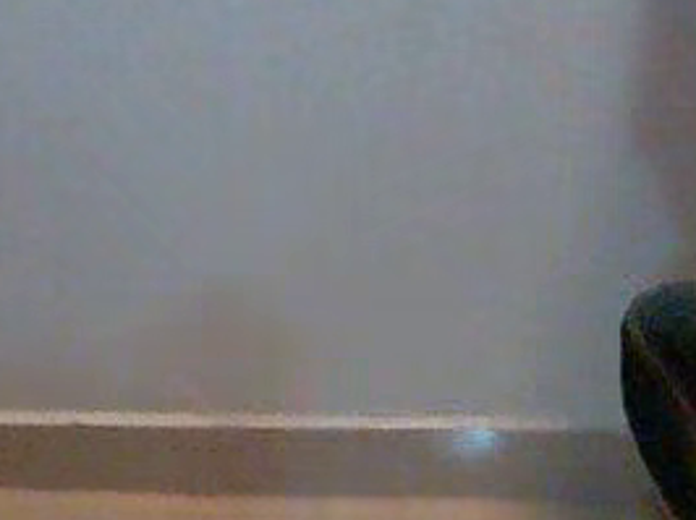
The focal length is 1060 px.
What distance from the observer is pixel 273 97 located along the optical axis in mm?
731

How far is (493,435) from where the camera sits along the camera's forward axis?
922 millimetres

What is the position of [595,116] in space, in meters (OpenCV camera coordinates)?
(0.163, -0.096, 0.736)

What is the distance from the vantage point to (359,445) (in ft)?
3.071

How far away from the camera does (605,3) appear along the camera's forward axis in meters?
0.685

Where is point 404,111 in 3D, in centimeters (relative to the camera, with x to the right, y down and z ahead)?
(3.7, -10.2, 73.6)

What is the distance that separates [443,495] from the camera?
3.181ft

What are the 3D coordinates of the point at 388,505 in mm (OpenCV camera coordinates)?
(34, 220, 972)

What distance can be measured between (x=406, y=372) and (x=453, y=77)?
0.269 m

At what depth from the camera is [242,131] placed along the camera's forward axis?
29.42 inches

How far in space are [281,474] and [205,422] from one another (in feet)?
0.291

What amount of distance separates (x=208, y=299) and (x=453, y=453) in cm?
26.0

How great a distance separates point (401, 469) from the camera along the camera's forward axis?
950mm

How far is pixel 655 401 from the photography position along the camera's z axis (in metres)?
0.100

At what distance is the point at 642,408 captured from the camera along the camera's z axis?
103 mm
